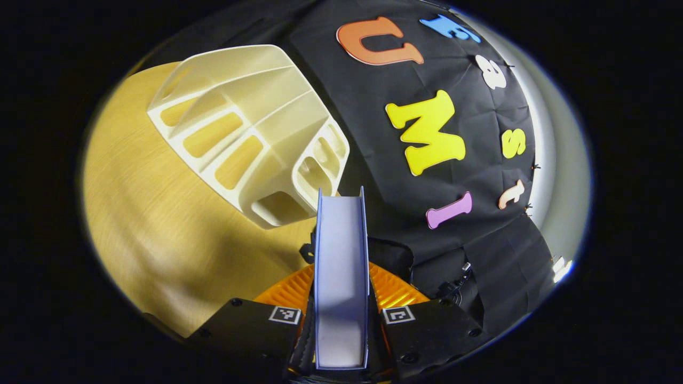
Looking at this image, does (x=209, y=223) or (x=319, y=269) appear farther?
(x=209, y=223)

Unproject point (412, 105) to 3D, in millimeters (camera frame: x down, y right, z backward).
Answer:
(-378, 268, -507)

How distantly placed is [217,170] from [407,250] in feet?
1.63

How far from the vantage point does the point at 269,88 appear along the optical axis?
270 mm

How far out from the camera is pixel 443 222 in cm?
75.6

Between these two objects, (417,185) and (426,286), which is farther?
(426,286)

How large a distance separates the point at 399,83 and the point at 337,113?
0.27 meters

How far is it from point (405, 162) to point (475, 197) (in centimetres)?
46.2

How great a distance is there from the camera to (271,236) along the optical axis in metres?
0.31

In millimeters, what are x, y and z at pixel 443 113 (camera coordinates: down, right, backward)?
(-363, 408, -506)

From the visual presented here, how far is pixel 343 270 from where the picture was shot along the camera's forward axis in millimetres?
106

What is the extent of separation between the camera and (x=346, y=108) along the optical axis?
1.720 ft

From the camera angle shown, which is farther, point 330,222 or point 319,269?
point 330,222

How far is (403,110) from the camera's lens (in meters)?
0.52

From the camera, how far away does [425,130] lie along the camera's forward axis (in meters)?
0.56

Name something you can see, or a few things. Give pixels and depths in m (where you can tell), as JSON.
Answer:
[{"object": "book", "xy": [341, 277], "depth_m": 0.103}, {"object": "wood counter", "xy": [144, 235]}, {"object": "cream bookshelf", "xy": [251, 134], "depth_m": 0.329}]

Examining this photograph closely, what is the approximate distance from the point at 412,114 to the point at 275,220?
60.3cm

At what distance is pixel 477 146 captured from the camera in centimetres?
55.5
